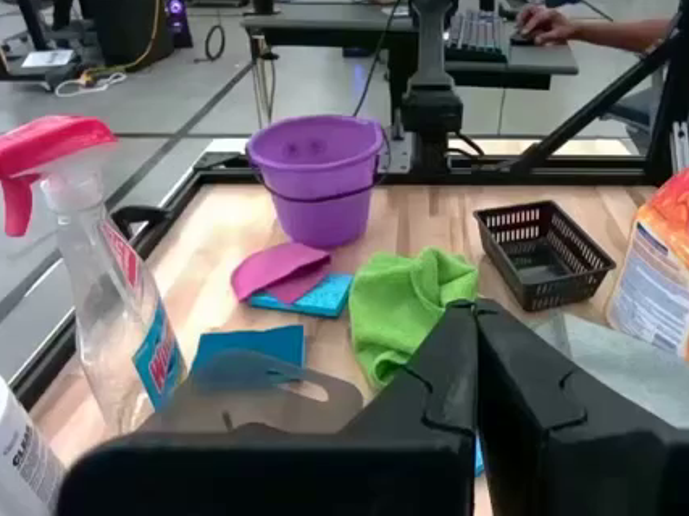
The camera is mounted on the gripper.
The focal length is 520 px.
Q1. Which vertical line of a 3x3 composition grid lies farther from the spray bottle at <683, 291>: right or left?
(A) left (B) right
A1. A

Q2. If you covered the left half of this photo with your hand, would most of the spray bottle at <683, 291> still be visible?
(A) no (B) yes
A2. B

